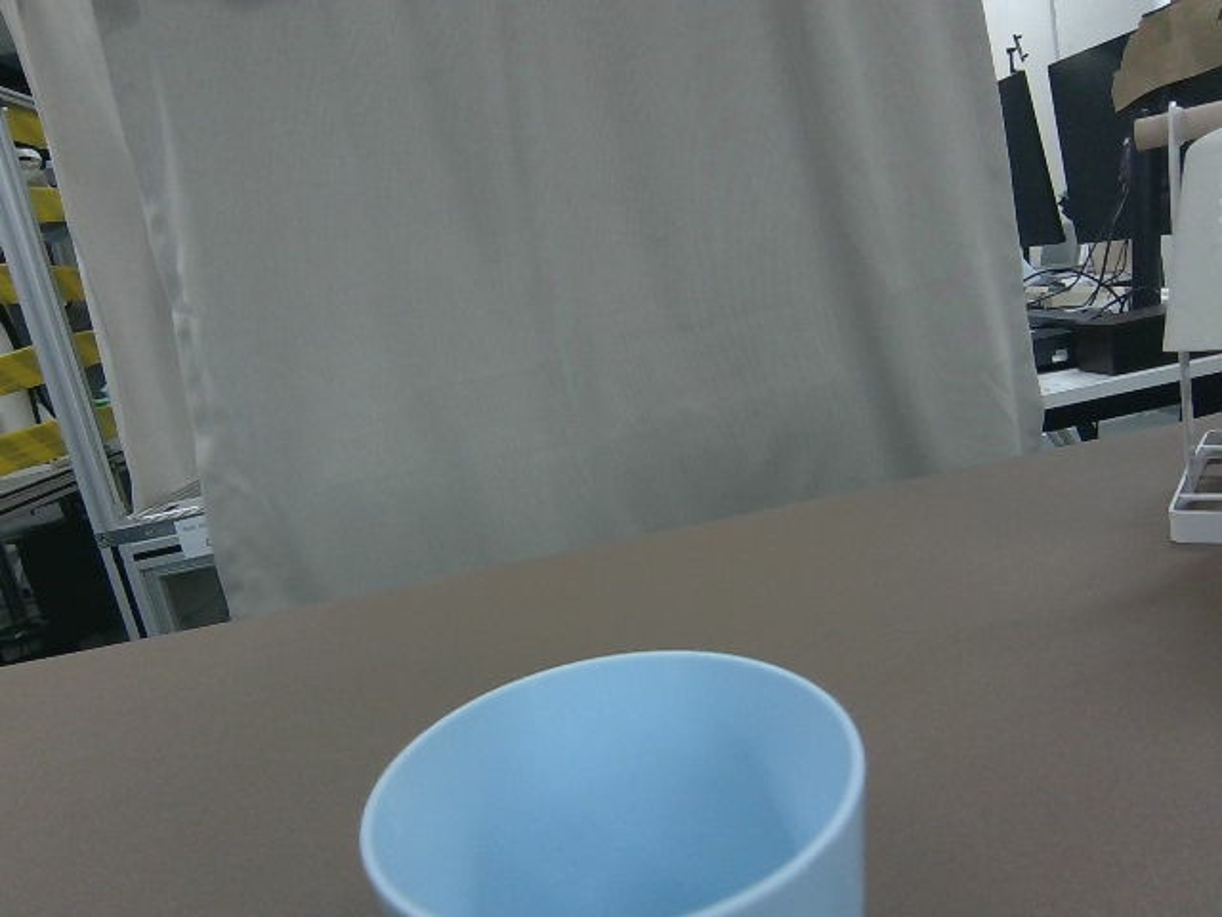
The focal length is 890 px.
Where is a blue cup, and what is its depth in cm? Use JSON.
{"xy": [638, 784], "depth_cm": 18.9}
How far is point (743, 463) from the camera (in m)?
1.120
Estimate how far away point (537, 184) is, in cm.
104.5
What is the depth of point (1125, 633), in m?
0.314
